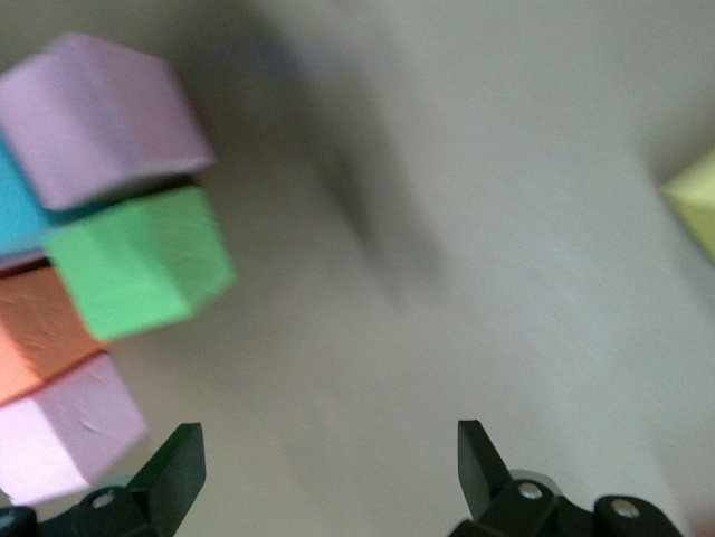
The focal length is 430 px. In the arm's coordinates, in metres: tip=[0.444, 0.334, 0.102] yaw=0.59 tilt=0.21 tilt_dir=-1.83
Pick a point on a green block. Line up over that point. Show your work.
Green block: pixel (142, 263)
Spot straight below the gripper: (368, 325)
Gap right in the picture ~ -0.102 m
Gap up in the picture ~ 0.051 m
Picture right, in the arm's axes = (cos(yaw), sin(yaw)) = (cos(0.59), sin(0.59)) = (0.831, 0.556)
Picture up, in the arm's axes = (-sin(yaw), cos(yaw)) = (-0.556, 0.831)
Move = gap right * picture right + gap up * picture up = -0.102 * (0.831, 0.556) + 0.051 * (-0.556, 0.831) = (-0.113, -0.014) m
New position = tip + move = (0.444, 0.334) + (-0.113, -0.014) = (0.331, 0.320) m
Distance to move = sqrt((-0.113)**2 + (-0.014)**2) = 0.114 m
Lined up before moving (within 0.02 m)? 0.114 >= 0.02, so no
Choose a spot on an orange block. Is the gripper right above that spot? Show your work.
Orange block: pixel (46, 340)
Spot straight below the gripper: (368, 325)
Gap right in the picture ~ -0.186 m
Gap up in the picture ~ -0.003 m
Picture right, in the arm's axes = (cos(yaw), sin(yaw)) = (cos(0.59), sin(0.59)) = (0.831, 0.556)
Picture up, in the arm's axes = (-sin(yaw), cos(yaw)) = (-0.556, 0.831)
Move = gap right * picture right + gap up * picture up = -0.186 * (0.831, 0.556) + (-0.003) * (-0.556, 0.831) = (-0.153, -0.106) m
New position = tip + move = (0.444, 0.334) + (-0.153, -0.106) = (0.291, 0.228) m
Distance to move = sqrt((-0.153)**2 + (-0.106)**2) = 0.186 m
Lined up (within 0.02 m)? 0.186 >= 0.02, so no
